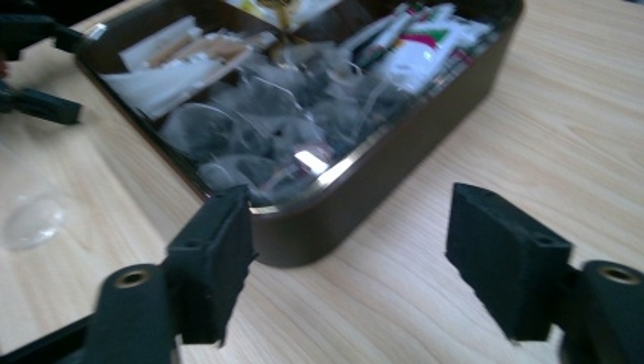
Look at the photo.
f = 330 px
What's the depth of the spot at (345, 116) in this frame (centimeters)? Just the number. 19.3
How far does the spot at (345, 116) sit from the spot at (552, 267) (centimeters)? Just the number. 14.2
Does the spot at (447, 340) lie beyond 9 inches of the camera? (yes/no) No
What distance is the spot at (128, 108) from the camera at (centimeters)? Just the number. 19.8
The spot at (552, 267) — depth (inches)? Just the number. 2.6
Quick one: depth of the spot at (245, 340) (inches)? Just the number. 7.0
